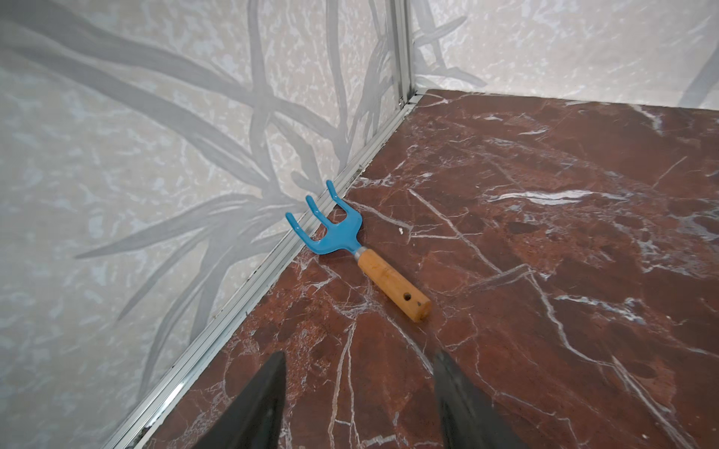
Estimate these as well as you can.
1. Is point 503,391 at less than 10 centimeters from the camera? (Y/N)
N
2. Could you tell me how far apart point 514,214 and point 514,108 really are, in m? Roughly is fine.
About 0.19 meters
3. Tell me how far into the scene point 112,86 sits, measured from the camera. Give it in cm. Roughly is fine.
About 20 centimeters
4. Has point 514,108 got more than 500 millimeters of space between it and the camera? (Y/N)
N
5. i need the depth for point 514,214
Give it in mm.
About 267 millimeters
